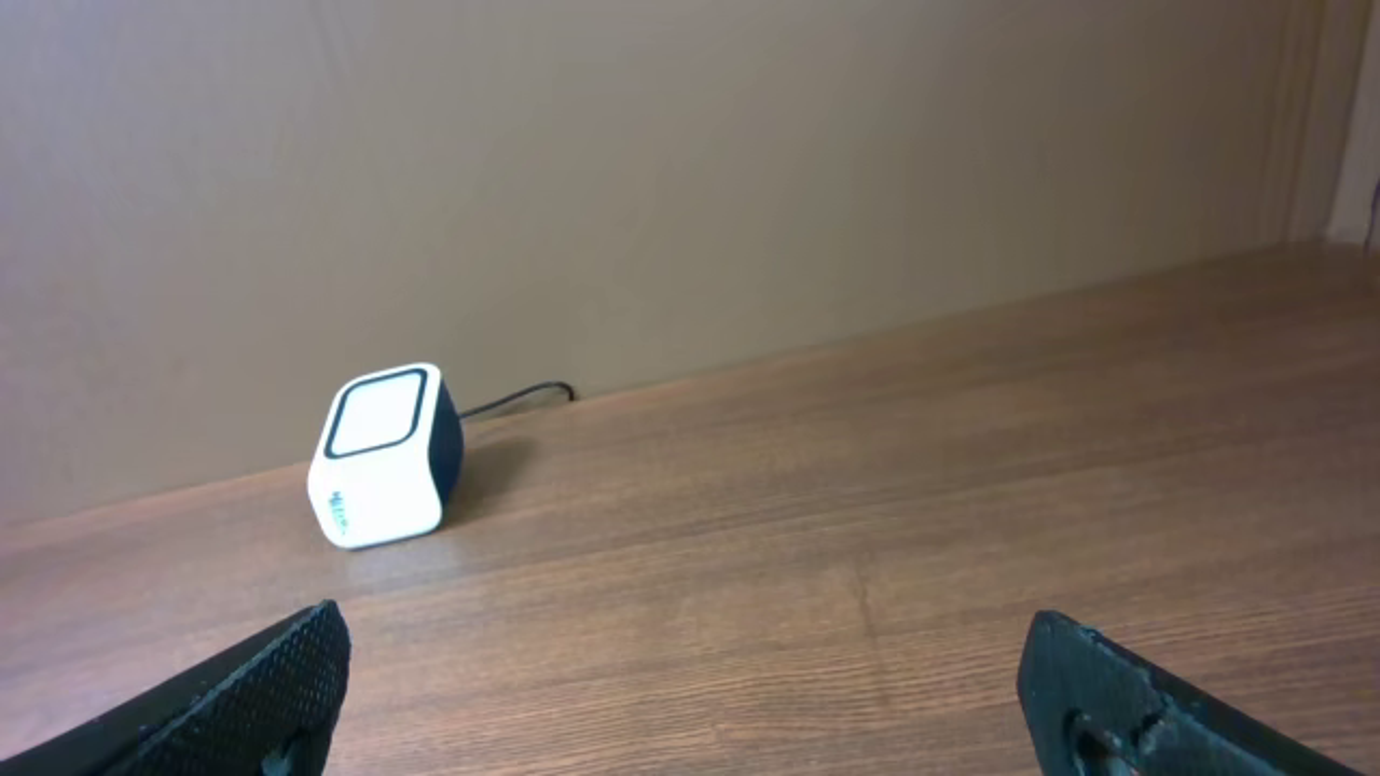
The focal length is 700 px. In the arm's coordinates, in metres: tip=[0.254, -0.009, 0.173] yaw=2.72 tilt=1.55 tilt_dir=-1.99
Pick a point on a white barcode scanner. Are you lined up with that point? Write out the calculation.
White barcode scanner: pixel (391, 449)
Where the gripper would land, going straight down: below the picture
Offset right in the picture ≈ -0.239 m
Offset up in the picture ≈ 0.348 m
Picture right, in the arm's axes = (cos(yaw), sin(yaw)) = (cos(2.72), sin(2.72)) = (-0.912, 0.409)
Picture up, in the arm's axes = (-sin(yaw), cos(yaw)) = (-0.409, -0.912)
Move = offset right · picture right + offset up · picture up = -0.239 · (-0.912, 0.409) + 0.348 · (-0.409, -0.912) = (0.076, -0.415) m
Goal = tip + move = (0.254, -0.009) + (0.076, -0.415) = (0.330, -0.424) m
Length of the move = √(0.076² + (-0.415)²) = 0.422 m
Lined up (within 0.02 m)? 0.422 ≥ 0.02, so no
